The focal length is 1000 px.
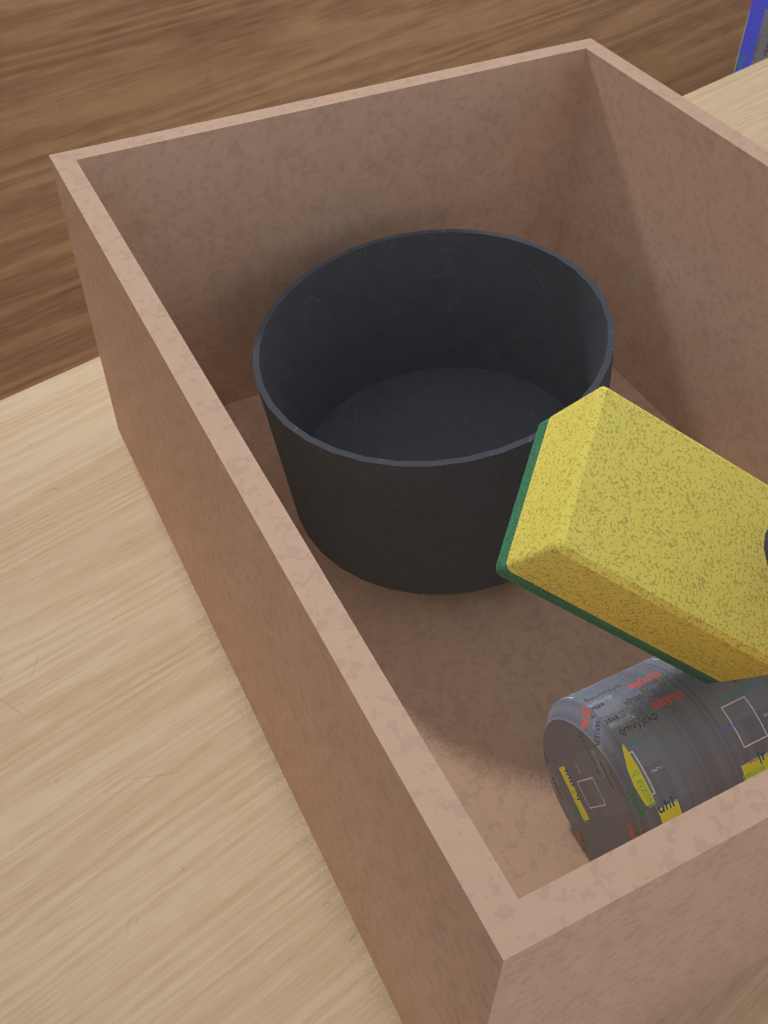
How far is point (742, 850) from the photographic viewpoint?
0.824 feet

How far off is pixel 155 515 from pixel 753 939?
348 millimetres

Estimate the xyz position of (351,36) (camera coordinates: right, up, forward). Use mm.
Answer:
(-32, 473, 998)

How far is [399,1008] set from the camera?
0.362 m

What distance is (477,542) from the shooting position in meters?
0.461

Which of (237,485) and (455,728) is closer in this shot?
(237,485)

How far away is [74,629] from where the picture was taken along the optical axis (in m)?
0.487

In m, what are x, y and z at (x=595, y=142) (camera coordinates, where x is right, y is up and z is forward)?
(0.119, 0.208, 0.565)

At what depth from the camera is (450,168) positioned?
21.94 inches

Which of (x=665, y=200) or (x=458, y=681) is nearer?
(x=458, y=681)

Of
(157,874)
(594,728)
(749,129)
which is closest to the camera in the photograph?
(594,728)

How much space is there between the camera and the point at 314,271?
1.691 feet

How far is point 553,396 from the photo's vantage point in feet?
1.858

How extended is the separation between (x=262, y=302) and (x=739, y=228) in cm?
25.2

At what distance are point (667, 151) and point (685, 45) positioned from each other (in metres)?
1.003

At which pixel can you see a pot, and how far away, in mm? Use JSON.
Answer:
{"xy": [425, 390], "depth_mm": 582}

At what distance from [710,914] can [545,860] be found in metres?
0.127

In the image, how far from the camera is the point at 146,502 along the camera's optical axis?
21.48 inches
